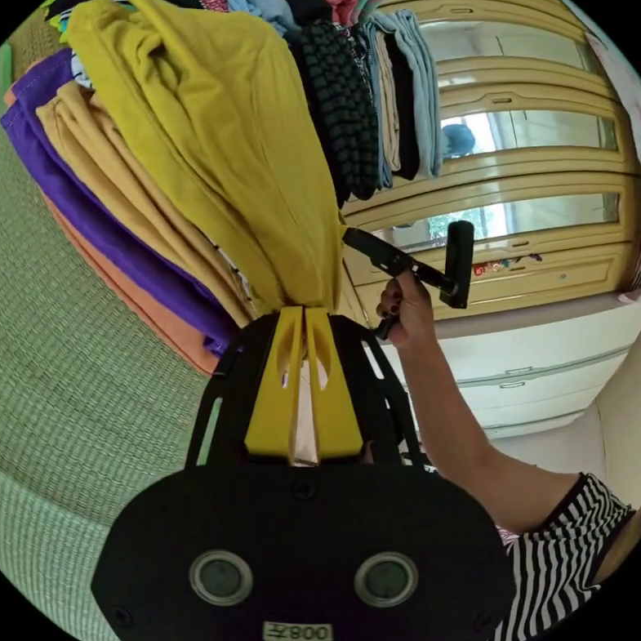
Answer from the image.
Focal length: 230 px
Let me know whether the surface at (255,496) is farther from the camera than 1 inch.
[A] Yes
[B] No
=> [A] Yes
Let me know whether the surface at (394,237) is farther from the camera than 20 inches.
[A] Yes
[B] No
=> [A] Yes
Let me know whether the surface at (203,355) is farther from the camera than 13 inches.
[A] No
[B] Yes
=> [A] No
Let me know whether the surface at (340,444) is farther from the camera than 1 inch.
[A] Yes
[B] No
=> [A] Yes
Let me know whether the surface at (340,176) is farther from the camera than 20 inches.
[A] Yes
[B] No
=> [B] No
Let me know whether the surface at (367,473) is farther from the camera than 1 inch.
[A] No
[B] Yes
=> [B] Yes
